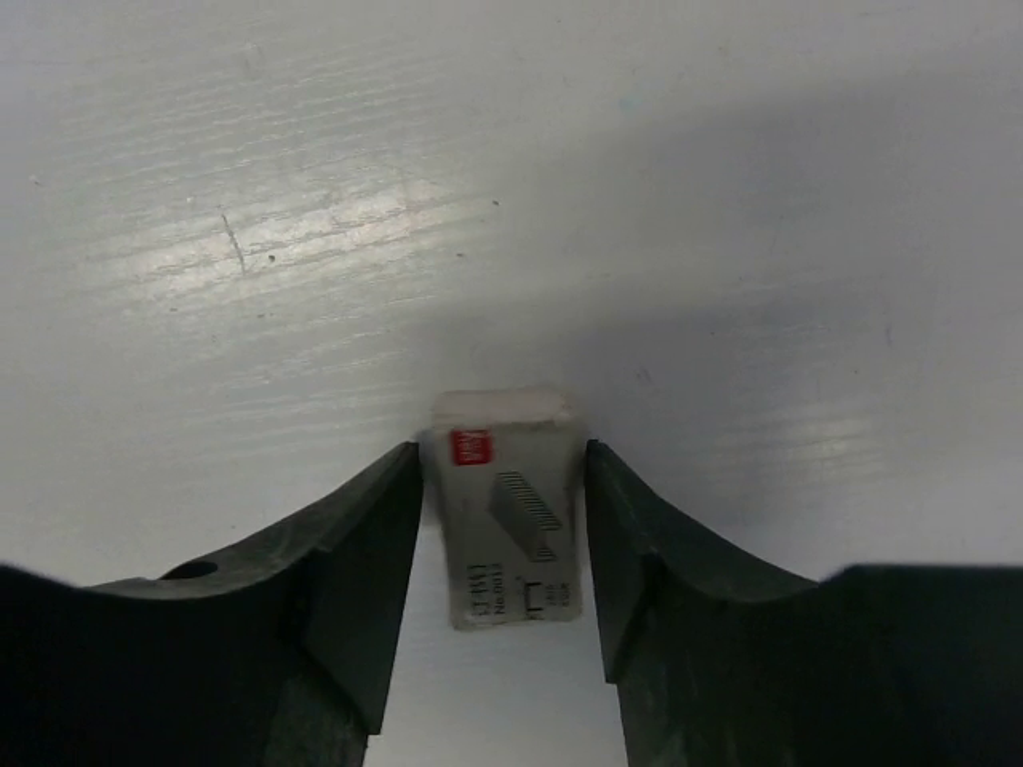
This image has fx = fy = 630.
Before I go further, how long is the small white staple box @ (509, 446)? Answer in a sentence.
In real life, the small white staple box @ (509, 446) is about 2 inches long.
